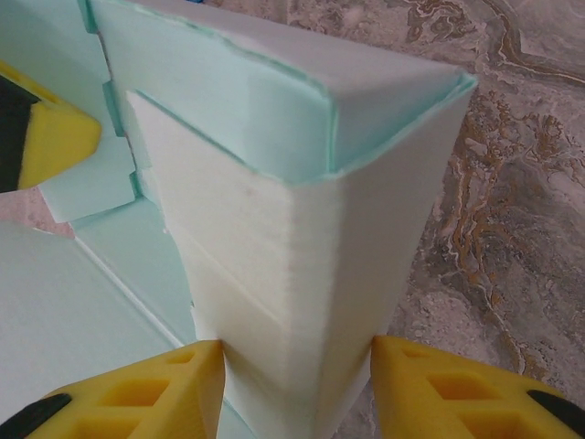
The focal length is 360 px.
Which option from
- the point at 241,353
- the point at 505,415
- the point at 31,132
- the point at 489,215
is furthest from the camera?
the point at 489,215

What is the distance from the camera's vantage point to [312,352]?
0.076 m

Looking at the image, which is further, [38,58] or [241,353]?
[38,58]

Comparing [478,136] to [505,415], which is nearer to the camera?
[505,415]

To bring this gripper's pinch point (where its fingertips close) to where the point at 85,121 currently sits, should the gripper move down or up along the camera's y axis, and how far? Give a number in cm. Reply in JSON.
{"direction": "up", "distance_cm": 7.6}

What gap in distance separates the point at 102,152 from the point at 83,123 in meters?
0.024

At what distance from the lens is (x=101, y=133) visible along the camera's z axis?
158mm

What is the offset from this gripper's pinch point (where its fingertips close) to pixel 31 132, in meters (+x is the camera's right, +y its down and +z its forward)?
(-0.094, -0.067, 0.032)

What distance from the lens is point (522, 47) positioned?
252 millimetres

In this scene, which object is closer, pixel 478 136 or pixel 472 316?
pixel 472 316

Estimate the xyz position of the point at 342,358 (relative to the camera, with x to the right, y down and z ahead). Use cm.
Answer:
(1.2, 3.3, 8.6)

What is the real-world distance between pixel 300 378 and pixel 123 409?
3.7cm

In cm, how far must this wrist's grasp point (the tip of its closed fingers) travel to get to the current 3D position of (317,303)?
3.2

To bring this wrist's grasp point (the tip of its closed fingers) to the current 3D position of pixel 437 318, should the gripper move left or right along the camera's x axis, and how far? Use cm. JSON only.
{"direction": "right", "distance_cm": 8.1}

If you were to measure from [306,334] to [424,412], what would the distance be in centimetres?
2.5

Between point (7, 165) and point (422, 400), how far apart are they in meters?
0.149

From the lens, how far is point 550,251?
20.1 cm

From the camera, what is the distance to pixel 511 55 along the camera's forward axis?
0.826 feet

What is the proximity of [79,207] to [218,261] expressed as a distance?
0.439 ft

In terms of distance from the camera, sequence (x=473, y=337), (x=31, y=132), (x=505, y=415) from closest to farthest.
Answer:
(x=505, y=415) → (x=31, y=132) → (x=473, y=337)

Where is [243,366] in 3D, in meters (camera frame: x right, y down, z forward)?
(-0.013, 0.039, 0.095)

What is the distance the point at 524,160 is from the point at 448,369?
201mm

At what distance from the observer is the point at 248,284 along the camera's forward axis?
77 millimetres

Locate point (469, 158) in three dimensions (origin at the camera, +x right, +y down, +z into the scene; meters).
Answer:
(0.115, -0.040, 0.232)

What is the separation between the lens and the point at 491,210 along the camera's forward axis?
21.7 cm

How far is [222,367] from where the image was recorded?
0.093 meters

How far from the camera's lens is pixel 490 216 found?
0.216 m
